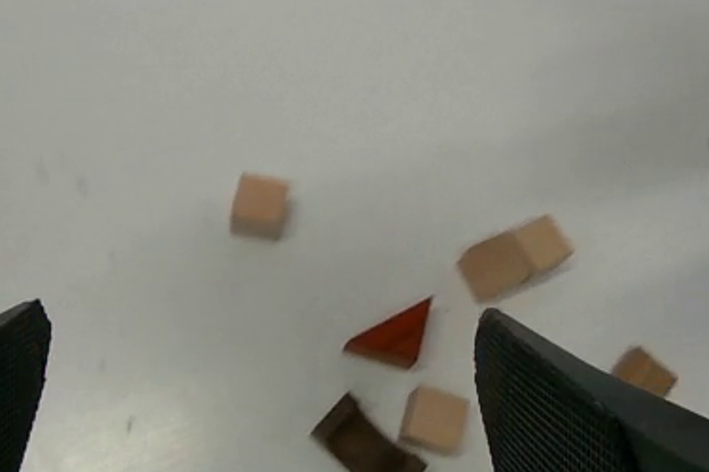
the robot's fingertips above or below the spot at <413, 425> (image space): above
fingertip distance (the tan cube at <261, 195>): 31.4 centimeters
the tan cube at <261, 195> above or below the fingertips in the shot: above
